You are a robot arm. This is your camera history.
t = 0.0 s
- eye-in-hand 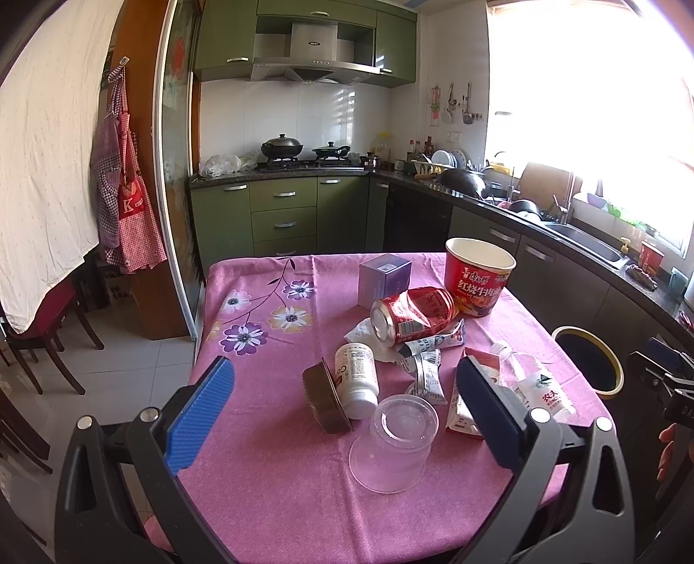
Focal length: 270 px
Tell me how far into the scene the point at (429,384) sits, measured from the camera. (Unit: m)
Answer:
roughly 0.269 meters
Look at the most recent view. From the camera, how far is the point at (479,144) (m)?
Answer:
roughly 1.457 meters
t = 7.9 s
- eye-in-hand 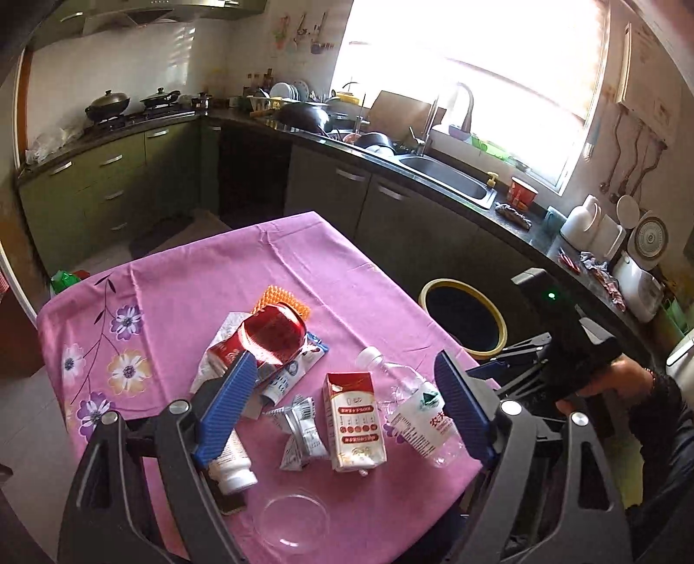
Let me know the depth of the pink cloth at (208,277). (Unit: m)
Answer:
roughly 0.404 meters
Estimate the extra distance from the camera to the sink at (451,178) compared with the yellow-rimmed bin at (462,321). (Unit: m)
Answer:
roughly 0.422 meters
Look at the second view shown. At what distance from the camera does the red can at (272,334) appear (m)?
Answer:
roughly 0.286 meters
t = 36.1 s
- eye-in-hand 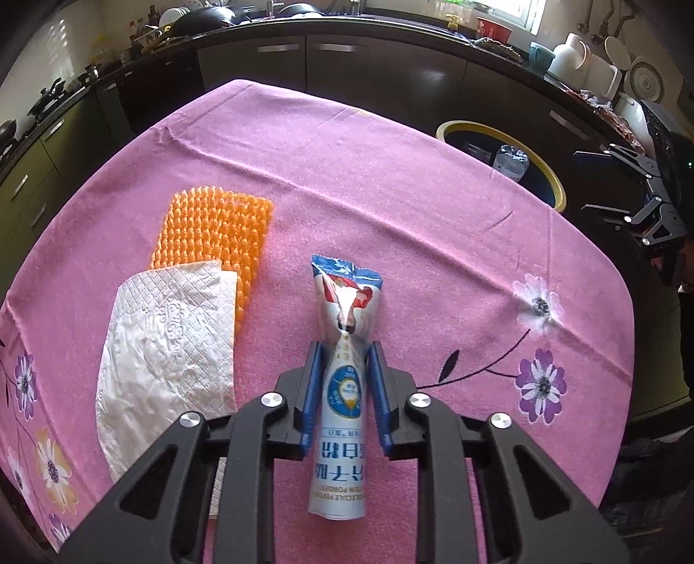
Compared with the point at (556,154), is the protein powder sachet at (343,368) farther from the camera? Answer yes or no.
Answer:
no
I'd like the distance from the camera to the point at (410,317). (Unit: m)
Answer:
roughly 0.142 meters
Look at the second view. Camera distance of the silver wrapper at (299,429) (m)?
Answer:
roughly 0.233 meters
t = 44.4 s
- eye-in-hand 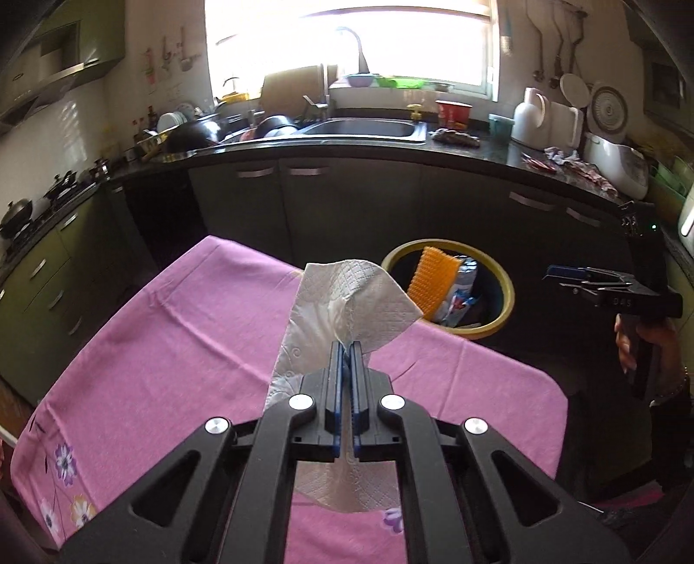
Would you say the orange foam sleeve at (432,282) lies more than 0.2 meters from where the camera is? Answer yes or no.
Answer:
yes
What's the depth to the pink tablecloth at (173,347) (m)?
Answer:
roughly 0.277 meters
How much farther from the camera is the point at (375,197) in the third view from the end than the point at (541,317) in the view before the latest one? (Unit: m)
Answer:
0.765 meters
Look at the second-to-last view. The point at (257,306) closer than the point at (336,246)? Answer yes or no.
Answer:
yes
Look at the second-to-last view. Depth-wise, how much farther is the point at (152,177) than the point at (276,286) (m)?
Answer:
roughly 0.044 meters
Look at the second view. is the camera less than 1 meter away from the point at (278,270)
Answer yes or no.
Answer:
yes
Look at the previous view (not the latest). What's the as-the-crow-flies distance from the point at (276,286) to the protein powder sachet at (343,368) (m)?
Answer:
roughly 0.068 meters
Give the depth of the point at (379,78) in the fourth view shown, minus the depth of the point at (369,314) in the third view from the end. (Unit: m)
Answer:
0.472 meters
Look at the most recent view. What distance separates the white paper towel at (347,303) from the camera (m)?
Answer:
roughly 0.124 meters
